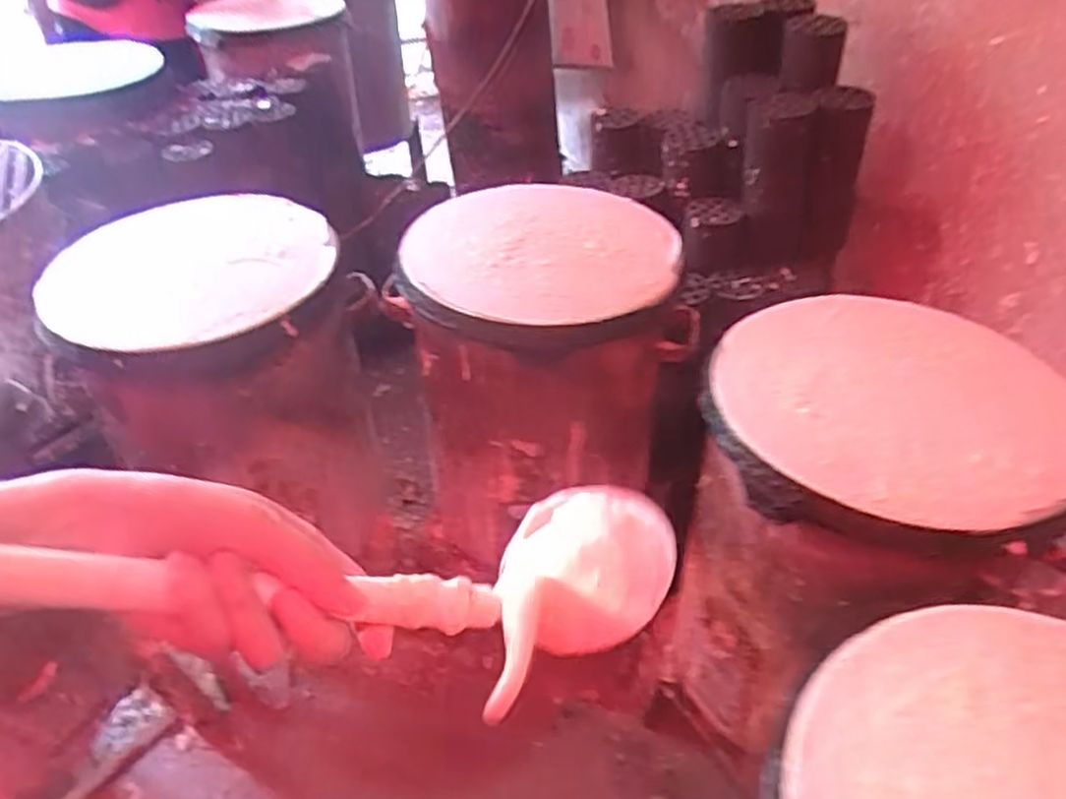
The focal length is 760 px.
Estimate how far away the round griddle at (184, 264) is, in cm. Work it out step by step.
Edge pixels: (35, 311), (337, 235)
Real size ~ 41.3 cm
Size in pixels = sqrt((337 - 35)**2 + (311 - 235)**2) = 311 px
Depth = focal length * real size / size in pixels = 760 * 41.3 / 311 = 100.9 cm
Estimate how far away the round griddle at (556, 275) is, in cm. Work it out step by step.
Edge pixels: (394, 266), (682, 264)
Real size ~ 39.7 cm
Size in pixels = sqrt((682 - 394)**2 + (266 - 264)**2) = 288 px
Depth = focal length * real size / size in pixels = 760 * 39.7 / 288 = 104.8 cm
